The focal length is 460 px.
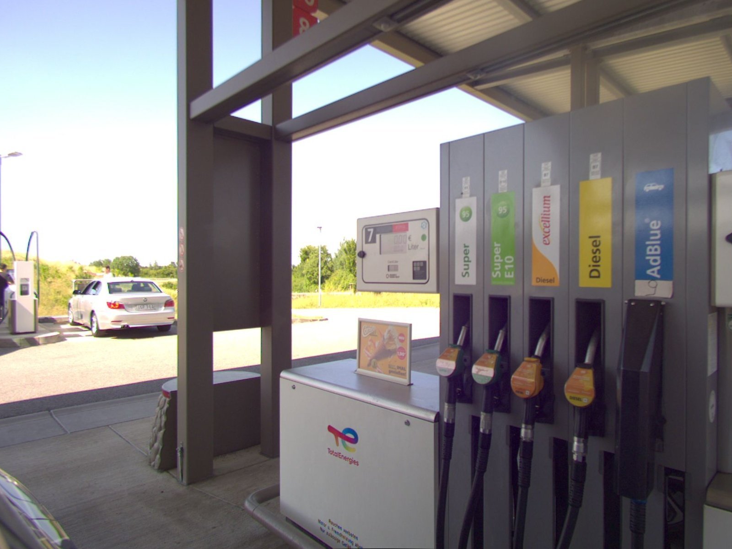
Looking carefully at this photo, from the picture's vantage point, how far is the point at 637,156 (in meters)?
1.33

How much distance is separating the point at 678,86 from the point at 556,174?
0.39 meters

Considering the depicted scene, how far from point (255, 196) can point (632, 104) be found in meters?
3.17

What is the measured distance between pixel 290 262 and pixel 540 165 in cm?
263

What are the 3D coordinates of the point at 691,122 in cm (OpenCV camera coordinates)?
(90, -41, 123)

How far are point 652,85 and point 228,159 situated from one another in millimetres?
3213

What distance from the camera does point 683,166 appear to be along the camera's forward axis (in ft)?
4.17

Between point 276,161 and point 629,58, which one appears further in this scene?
point 276,161

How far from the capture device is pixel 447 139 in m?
1.66

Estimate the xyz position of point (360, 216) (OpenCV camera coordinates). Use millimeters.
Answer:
(-23, -250, 2034)

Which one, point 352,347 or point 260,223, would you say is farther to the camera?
point 352,347

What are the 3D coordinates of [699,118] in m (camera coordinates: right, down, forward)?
(0.85, -0.39, 1.12)

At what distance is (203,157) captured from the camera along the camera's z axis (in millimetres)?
3367

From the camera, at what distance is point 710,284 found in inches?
46.8

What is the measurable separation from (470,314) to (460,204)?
712 inches

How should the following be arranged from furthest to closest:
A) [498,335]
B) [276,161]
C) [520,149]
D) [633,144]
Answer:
1. [498,335]
2. [276,161]
3. [520,149]
4. [633,144]

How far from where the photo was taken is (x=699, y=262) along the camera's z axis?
107cm

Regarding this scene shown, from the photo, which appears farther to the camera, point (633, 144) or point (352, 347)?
point (352, 347)

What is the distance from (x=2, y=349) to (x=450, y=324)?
456 inches

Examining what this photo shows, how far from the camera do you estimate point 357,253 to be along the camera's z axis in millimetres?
2028

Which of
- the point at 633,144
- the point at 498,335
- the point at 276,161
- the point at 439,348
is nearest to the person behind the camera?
the point at 633,144

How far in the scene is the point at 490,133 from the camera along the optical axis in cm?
153

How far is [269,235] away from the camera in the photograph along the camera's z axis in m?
3.85
